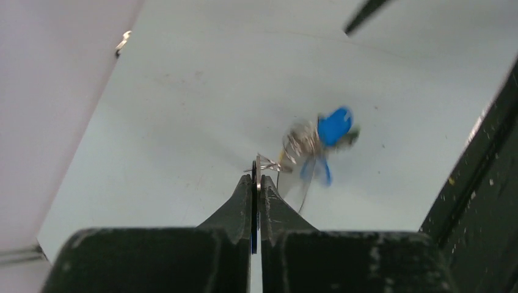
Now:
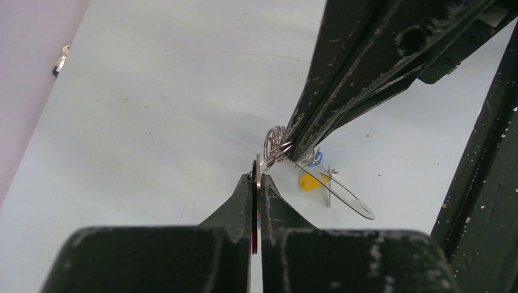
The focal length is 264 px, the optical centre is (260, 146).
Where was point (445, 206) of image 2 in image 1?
[451, 181]
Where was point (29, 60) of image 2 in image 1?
[98, 43]
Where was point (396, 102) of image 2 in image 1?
[408, 76]
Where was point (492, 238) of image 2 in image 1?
[499, 217]
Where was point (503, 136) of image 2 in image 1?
out of view
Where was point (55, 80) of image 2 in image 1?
[117, 61]
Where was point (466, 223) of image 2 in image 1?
[471, 199]
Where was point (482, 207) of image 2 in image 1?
[491, 182]
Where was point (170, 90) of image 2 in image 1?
[203, 67]
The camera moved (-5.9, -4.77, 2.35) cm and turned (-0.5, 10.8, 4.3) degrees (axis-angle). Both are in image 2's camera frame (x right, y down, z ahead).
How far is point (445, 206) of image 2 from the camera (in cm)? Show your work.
Same point in image 1: (451, 181)
Lens distortion: small
Corrected for the turn = (451, 181) rotated by (0.5, -10.8, -4.3) degrees = (385, 164)
Shift in x = 385 - 445 = -60 px
Pixels from centre = 385 - 260 = 125 px
Depth = (focal length * move right - pixels from centre * move ahead) / shift = (264 * (-5.9) - 125 * 2.35) / (-60) = (-1557.6 - 293.75) / (-60) = -1851.35 / (-60) = 30.9 cm
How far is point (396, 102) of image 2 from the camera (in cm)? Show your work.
Same point in image 1: (408, 76)
Lens distortion: small
Corrected for the turn = (408, 76) rotated by (0.5, -10.8, -4.3) degrees = (343, 71)
Shift in x = 343 - 396 = -53 px
Pixels from centre = 343 - 260 = 83 px
Depth = (focal length * move right - pixels from centre * move ahead) / shift = (264 * (-5.9) - 83 * 2.35) / (-53) = (-1557.6 - 195.05) / (-53) = -1752.65 / (-53) = 33.1 cm
